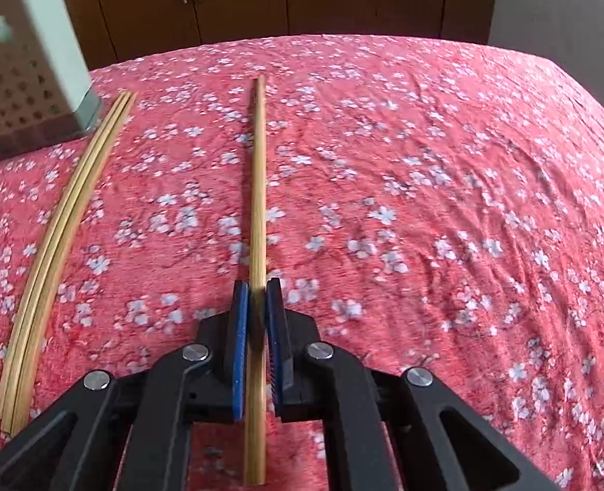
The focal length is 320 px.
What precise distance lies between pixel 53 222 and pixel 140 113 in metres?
0.116

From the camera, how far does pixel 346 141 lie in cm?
19.2

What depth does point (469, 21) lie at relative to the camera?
1.193m

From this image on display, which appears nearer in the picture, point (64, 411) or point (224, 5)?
point (64, 411)

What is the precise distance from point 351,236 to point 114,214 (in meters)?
0.126

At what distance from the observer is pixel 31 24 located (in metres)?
0.110

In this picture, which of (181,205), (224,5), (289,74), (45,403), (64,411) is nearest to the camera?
(64,411)

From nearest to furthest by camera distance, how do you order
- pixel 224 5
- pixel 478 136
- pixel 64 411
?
pixel 64 411
pixel 478 136
pixel 224 5

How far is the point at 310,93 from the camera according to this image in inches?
8.81

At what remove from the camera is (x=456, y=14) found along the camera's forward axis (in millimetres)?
1156

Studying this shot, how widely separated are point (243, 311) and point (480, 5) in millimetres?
1863

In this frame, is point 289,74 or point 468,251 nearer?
point 468,251

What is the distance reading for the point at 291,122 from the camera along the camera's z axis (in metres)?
0.202

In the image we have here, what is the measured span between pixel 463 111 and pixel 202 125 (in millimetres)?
204

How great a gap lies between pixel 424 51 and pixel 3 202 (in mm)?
426

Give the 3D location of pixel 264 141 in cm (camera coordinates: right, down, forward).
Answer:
(-2.2, -6.3, 18.7)

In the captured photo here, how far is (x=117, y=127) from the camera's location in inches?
7.70

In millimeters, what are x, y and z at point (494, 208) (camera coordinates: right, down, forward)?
(113, -18, 161)

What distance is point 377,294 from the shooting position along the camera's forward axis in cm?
13.4

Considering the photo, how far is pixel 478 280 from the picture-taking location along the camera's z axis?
0.137m

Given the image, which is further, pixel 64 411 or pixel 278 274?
pixel 278 274

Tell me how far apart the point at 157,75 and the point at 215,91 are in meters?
0.079

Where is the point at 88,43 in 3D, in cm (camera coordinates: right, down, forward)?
(-85.9, -81.6, 90.0)
